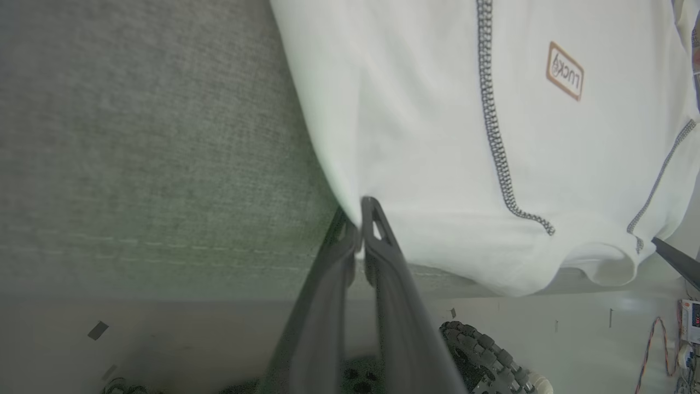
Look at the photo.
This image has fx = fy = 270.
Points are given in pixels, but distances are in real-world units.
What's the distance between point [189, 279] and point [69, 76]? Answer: Approximately 0.072 m
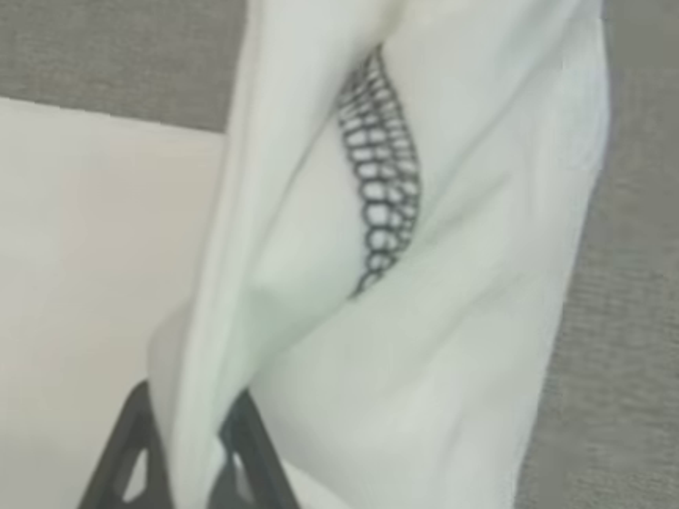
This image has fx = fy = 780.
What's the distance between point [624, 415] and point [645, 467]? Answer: Approximately 0.014 m
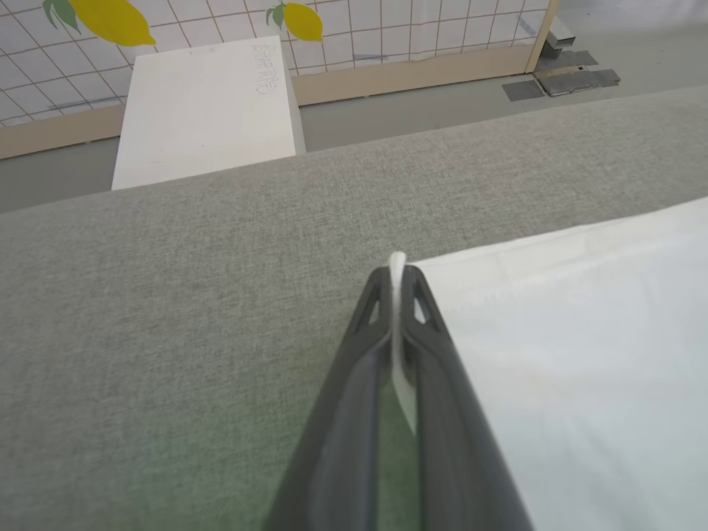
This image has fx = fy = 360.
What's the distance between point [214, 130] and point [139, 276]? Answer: Approximately 0.400 m
